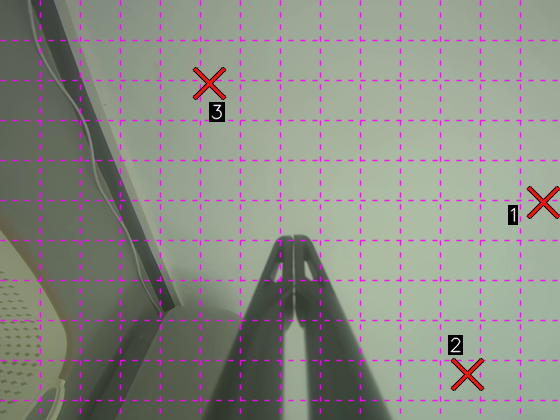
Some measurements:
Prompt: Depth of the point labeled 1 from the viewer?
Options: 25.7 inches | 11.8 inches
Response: 25.7 inches

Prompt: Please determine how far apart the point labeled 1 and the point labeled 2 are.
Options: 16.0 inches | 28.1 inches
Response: 28.1 inches

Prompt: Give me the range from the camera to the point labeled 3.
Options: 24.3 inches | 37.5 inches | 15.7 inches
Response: 24.3 inches

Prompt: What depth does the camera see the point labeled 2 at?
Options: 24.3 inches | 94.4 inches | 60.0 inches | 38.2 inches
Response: 38.2 inches

